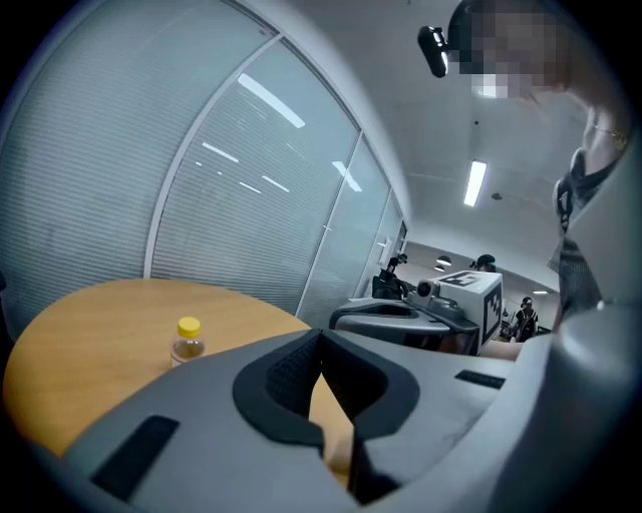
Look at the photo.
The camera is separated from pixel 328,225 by 1316 millimetres.
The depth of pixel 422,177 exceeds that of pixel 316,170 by 1462 millimetres.
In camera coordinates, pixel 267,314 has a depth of 689 millimetres.
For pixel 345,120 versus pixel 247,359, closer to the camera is pixel 247,359.
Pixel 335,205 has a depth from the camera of 1294 millimetres.
